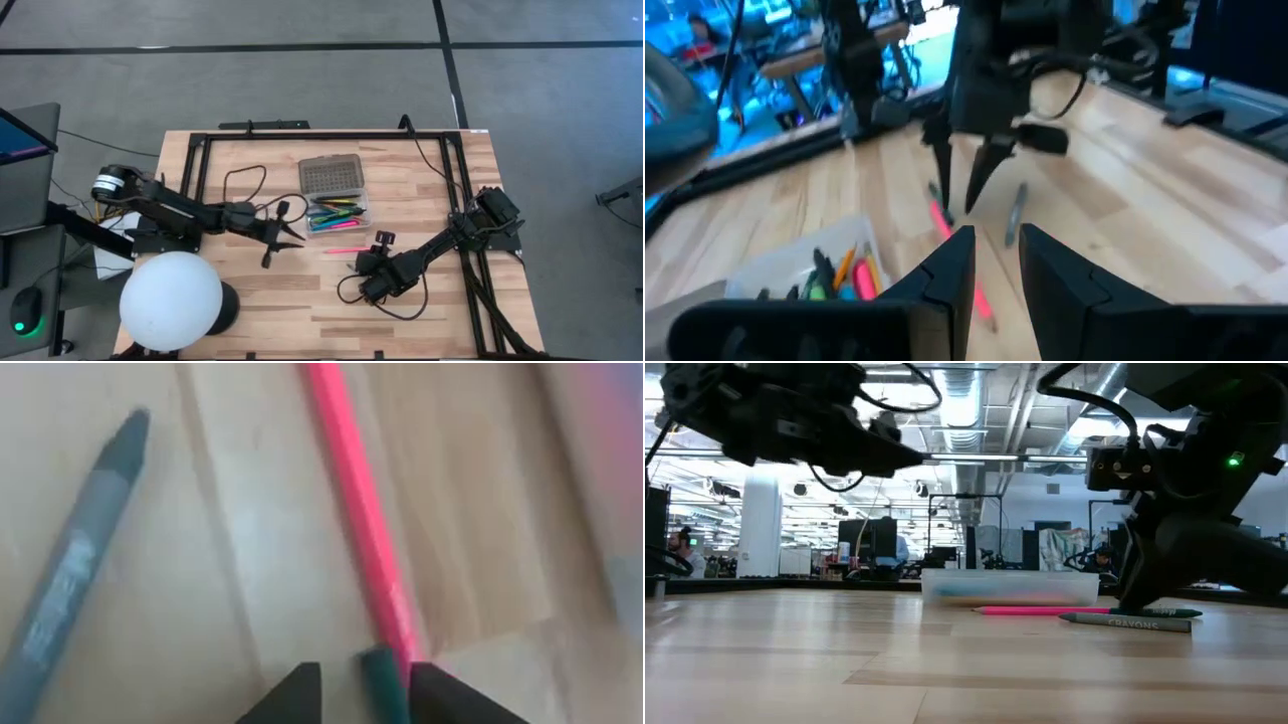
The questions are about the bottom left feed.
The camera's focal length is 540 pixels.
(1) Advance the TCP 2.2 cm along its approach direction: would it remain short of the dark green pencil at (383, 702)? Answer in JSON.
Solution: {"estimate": false}
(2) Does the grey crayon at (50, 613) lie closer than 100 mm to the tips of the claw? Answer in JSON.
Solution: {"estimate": true}
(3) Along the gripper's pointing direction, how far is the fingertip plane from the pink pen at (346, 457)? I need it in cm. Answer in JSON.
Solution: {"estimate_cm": 3.1}
